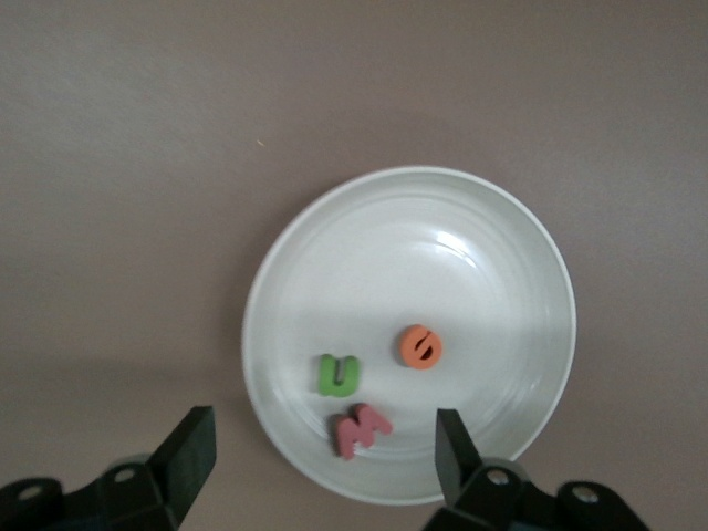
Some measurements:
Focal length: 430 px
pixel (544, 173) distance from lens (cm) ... 27.2
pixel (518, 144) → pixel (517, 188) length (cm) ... 2.7
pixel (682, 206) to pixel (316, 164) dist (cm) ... 24.9
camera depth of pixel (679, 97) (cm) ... 28.1
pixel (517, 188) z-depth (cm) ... 27.0
